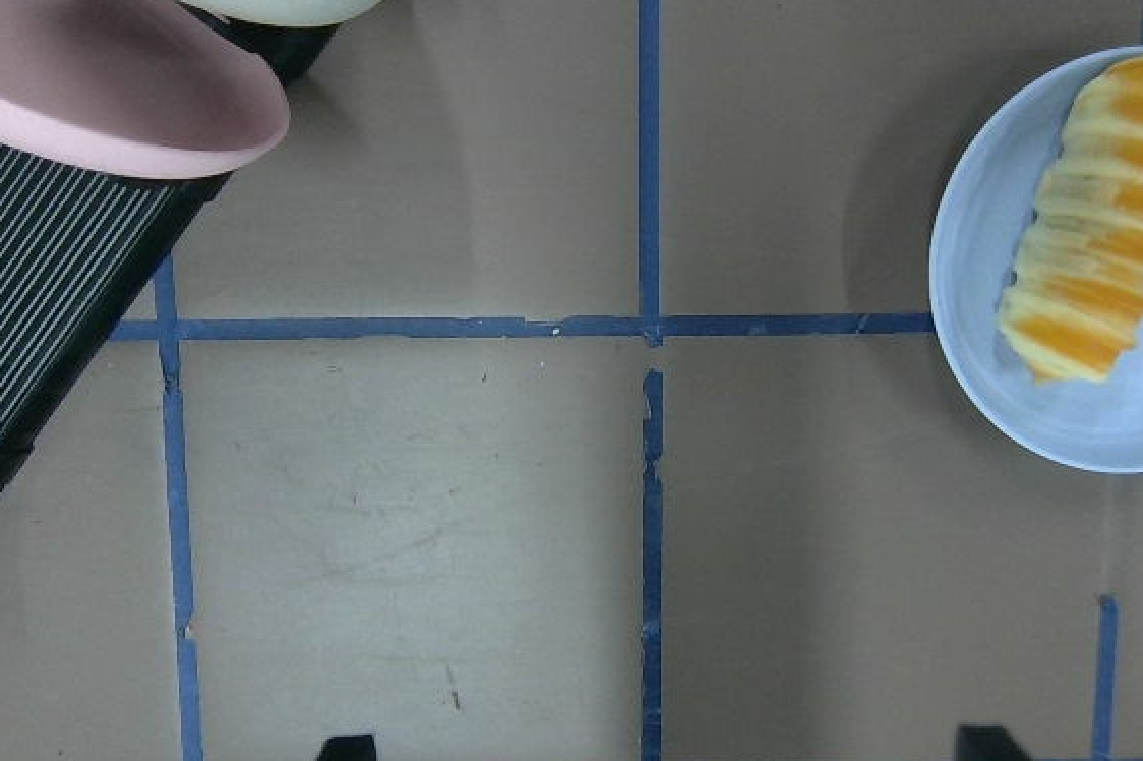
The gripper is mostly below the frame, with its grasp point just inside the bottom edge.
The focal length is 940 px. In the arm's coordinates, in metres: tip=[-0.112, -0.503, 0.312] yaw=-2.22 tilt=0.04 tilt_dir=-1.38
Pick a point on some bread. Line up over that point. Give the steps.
Bread: pixel (1119, 192)
Spot straight below the gripper: (598, 473)
Offset right in the image ≈ 0.234 m
Offset up in the image ≈ 0.130 m
Image right, in the arm's axes = (cos(yaw), sin(yaw)) = (cos(-2.22), sin(-2.22)) = (-0.605, -0.797)
Image up, in the arm's axes = (-sin(yaw), cos(yaw)) = (0.797, -0.605)
Move = offset right × image right + offset up × image up = 0.234 × (-0.605, -0.797) + 0.130 × (0.797, -0.605) = (-0.038, -0.265) m
Goal = tip + move = (-0.112, -0.503) + (-0.038, -0.265) = (-0.150, -0.768) m
Length of the move = √((-0.038)² + (-0.265)²) = 0.268 m
Lined up to begin with (within 0.02 m)? 0.268 ≥ 0.02, so no
